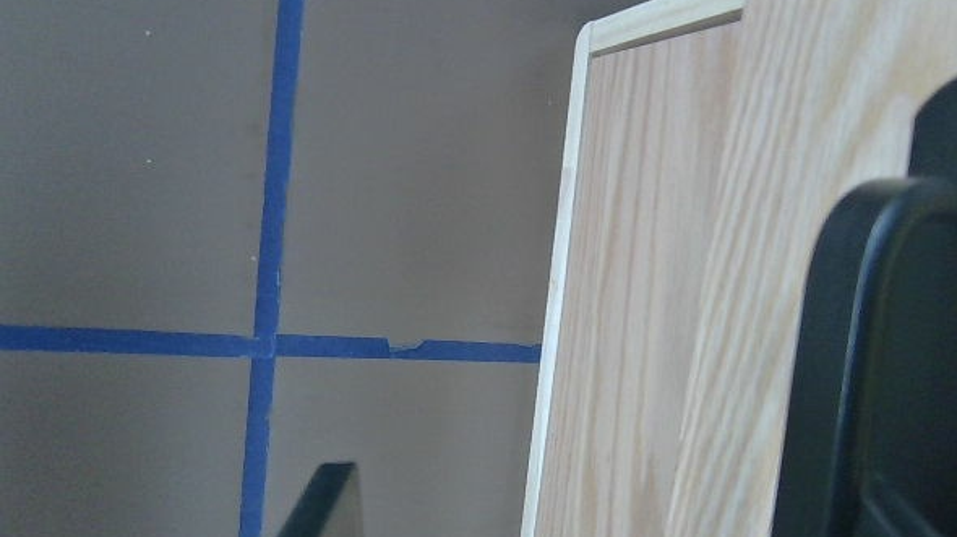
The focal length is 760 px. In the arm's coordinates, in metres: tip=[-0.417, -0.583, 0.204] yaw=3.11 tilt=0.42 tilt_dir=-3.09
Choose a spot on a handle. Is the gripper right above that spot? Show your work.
Handle: at (844, 398)
Going straight down, the gripper lands at: (388, 316)
Gap right in the image ≈ 0.029 m
Gap up in the image ≈ 0.026 m (measured parallel to the ground, though from here the point appears below the landing spot)
Image right, in the arm's axes = (cos(yaw), sin(yaw)) = (cos(3.11), sin(3.11)) = (-1.000, 0.032)
Image up, in the arm's axes = (-sin(yaw), cos(yaw)) = (-0.032, -1.000)
Move = gap right × image right + gap up × image up = 0.029 × (-1.000, 0.032) + 0.026 × (-0.032, -1.000) = (-0.030, -0.025) m
Target = tip + move = (-0.417, -0.583) + (-0.030, -0.025) = (-0.447, -0.608) m
Distance to move = √((-0.030)² + (-0.025)²) = 0.039 m
Lined up (within 0.02 m)? 0.039 ≥ 0.02, so no
